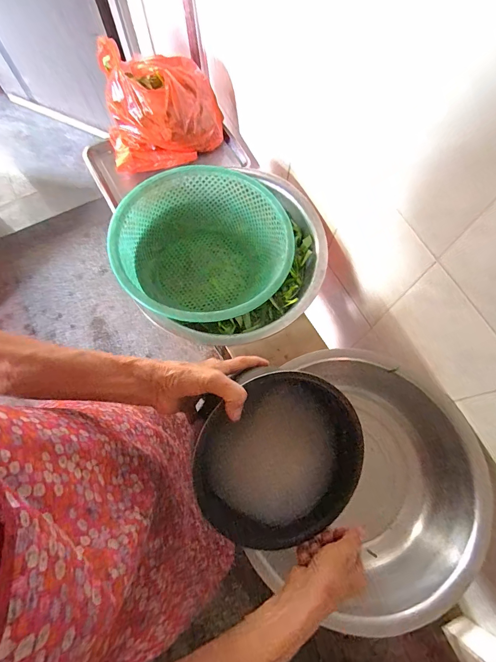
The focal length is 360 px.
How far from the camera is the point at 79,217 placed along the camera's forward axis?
57.79 inches

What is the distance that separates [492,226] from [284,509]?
1.409 feet

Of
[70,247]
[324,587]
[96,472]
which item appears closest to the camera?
[96,472]

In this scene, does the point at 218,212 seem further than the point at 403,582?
Yes

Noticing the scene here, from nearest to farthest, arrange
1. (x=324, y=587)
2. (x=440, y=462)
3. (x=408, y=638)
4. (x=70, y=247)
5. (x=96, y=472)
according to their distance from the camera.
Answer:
1. (x=96, y=472)
2. (x=324, y=587)
3. (x=440, y=462)
4. (x=408, y=638)
5. (x=70, y=247)

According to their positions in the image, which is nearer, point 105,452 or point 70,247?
point 105,452

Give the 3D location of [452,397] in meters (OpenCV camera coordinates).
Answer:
(0.360, 0.116, 0.645)

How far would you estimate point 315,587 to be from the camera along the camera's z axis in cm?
37.0

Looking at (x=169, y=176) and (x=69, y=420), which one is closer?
(x=69, y=420)

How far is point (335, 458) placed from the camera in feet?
1.504

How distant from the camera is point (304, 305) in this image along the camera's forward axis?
2.317 feet

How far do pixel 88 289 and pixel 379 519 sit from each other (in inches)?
49.54

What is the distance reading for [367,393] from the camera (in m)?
0.759

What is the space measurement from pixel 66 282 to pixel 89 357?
123.0cm

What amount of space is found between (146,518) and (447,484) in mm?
572

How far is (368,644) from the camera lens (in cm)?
115.1

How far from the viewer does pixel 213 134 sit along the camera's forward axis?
0.897 meters

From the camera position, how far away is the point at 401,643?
114.0cm

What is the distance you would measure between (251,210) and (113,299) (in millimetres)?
818

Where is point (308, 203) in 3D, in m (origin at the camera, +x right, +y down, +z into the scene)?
(0.129, -0.281, 0.775)

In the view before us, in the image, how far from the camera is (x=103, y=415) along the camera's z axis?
1.396 feet

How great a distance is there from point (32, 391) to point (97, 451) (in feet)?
0.309

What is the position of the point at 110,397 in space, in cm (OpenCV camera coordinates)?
(-14.7, 6.9, 37.8)
